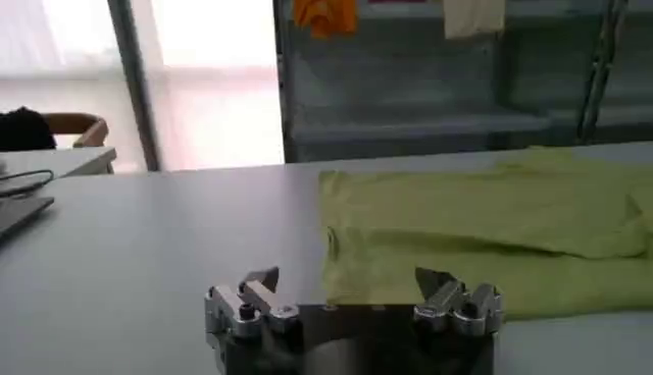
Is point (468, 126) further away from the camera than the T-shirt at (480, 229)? Yes
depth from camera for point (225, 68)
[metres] 1.531m
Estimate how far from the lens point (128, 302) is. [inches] 9.9in
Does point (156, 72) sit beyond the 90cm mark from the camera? Yes
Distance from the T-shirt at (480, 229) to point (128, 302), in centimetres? 31.6cm
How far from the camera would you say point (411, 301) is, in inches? 9.5in
